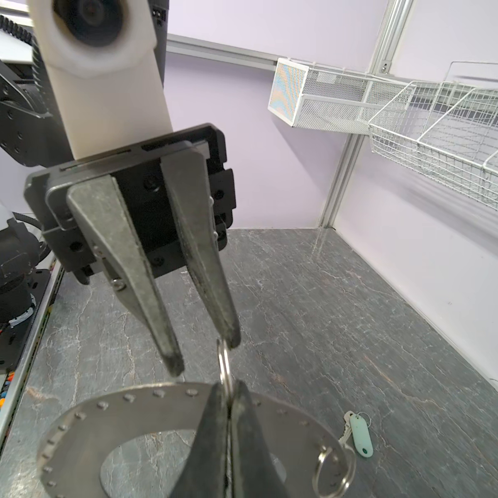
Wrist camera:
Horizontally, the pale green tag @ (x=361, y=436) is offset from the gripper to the right.
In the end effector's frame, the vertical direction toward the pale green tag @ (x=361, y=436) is down.
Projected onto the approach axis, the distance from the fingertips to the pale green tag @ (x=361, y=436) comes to 0.16 m.
